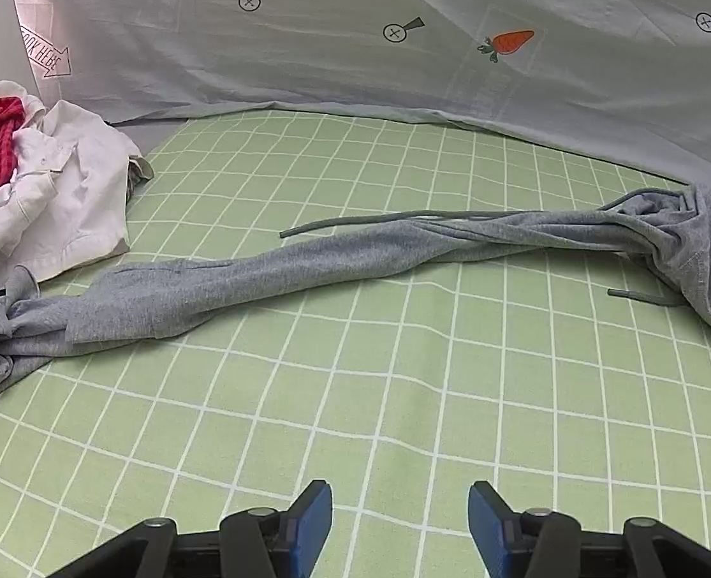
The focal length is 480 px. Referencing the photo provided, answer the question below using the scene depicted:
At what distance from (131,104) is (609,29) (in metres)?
0.680

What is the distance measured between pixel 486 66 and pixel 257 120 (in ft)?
0.984

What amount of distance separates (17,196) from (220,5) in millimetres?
363

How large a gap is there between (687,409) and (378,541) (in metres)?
0.251

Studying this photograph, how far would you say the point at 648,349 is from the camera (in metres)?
0.330

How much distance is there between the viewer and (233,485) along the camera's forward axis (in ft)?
0.839

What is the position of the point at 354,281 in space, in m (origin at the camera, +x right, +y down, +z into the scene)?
(-0.001, -0.006, 0.379)

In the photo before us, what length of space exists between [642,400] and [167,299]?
35.6cm

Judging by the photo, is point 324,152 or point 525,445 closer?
point 525,445

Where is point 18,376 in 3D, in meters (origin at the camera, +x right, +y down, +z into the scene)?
(-0.276, 0.055, 0.313)

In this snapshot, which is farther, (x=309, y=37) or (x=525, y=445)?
(x=309, y=37)

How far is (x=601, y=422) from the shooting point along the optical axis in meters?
0.284

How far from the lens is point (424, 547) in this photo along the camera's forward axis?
0.228 meters

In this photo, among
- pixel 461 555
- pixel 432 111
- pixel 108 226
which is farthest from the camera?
pixel 432 111

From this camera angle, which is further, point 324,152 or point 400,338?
point 324,152

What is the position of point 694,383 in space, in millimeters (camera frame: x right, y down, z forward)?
(268, 63, 305)

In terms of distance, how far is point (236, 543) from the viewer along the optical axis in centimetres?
7.9

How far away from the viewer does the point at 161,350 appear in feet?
1.090

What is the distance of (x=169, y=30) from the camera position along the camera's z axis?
58.2 centimetres

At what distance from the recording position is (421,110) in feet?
1.958

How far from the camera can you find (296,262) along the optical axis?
14.46 inches

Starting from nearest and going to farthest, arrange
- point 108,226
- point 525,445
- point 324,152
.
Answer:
1. point 525,445
2. point 108,226
3. point 324,152

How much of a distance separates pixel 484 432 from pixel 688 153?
553mm
